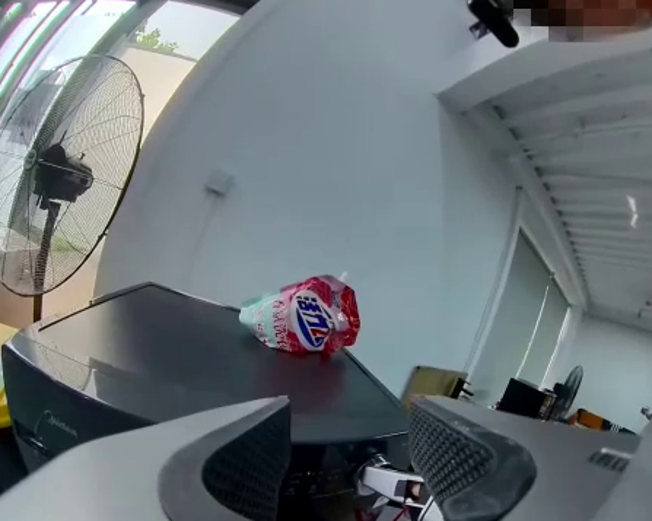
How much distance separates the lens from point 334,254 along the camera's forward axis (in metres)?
1.033

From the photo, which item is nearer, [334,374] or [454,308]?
[334,374]

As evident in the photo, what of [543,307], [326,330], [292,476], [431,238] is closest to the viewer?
[292,476]

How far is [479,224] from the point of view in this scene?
1.376m

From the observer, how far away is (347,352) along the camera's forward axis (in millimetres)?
583

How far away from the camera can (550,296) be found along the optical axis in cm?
230.5

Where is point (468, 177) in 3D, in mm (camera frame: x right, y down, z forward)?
(964, -608, 1318)

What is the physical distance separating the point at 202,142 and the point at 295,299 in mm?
820

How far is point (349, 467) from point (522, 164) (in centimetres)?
231.8

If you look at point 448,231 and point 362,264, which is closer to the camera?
point 362,264

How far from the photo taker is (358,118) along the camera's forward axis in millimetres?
1037

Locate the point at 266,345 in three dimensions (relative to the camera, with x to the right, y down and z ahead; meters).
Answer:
(-0.132, 0.179, 0.447)

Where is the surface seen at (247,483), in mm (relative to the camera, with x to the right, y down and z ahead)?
(-36, 89, 61)

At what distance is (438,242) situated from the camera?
48.79 inches

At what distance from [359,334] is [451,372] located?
883mm

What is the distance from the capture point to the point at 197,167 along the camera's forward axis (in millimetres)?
834

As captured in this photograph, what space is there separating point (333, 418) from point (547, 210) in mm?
2743

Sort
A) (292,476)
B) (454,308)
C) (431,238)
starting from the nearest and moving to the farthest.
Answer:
1. (292,476)
2. (431,238)
3. (454,308)

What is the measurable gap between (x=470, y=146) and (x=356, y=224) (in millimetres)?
1111

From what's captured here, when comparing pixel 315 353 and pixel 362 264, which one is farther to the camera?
pixel 362 264

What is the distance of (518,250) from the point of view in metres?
1.832

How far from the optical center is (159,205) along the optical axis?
0.791 metres

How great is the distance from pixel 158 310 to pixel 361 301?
87.1cm
